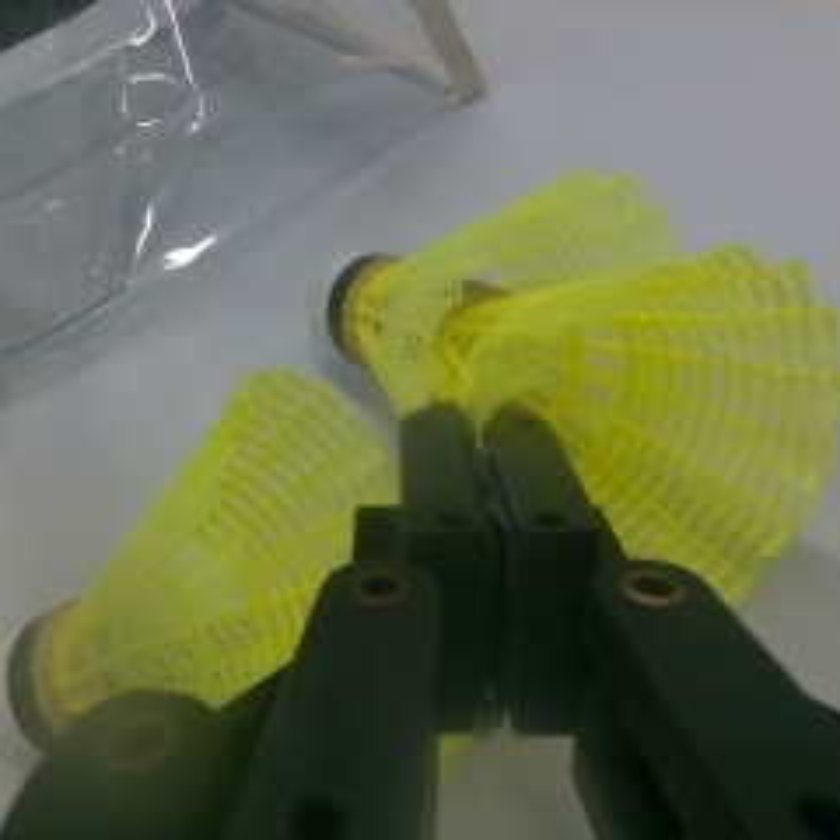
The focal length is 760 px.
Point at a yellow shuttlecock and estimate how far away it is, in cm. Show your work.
Location: (666, 351)
Endpoints: (412, 255), (823, 465)
Size in pixels = sqrt((823 - 412)**2 + (465 - 255)**2) = 462 px
Physical size ~ 8.2 cm
Depth = focal length * physical size / size in pixels = 760 * 8.2 / 462 = 13.5 cm
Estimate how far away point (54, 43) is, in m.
0.389
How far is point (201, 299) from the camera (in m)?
0.220
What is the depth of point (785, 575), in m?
0.128
